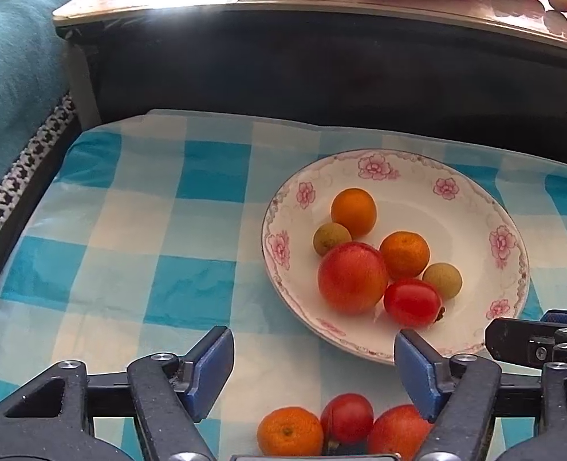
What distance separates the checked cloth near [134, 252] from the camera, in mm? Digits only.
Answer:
299
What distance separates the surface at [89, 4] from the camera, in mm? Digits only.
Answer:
275
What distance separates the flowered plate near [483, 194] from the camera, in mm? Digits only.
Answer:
308
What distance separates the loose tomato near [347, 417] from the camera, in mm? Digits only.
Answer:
207
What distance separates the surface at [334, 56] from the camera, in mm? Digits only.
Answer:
307
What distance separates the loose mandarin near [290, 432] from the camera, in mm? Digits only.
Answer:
199
